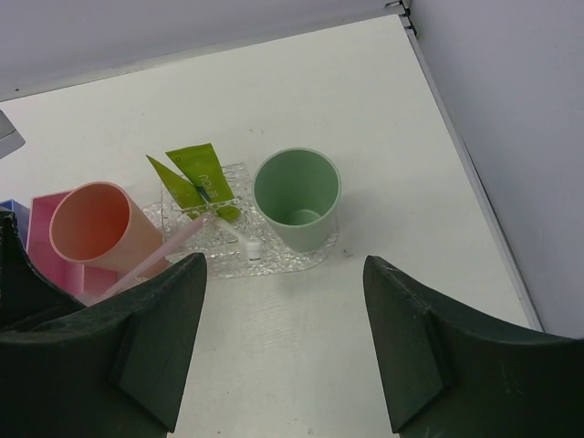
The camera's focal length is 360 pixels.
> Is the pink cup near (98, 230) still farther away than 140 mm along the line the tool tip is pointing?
Yep.
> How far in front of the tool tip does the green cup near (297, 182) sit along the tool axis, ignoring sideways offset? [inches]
Roughly 8.6 in.
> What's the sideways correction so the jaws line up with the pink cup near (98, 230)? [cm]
Left by 22.1 cm.
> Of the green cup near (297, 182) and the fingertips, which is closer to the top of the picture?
The green cup near (297, 182).
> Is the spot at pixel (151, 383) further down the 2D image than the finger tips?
Yep.
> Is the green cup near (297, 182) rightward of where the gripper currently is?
Yep.
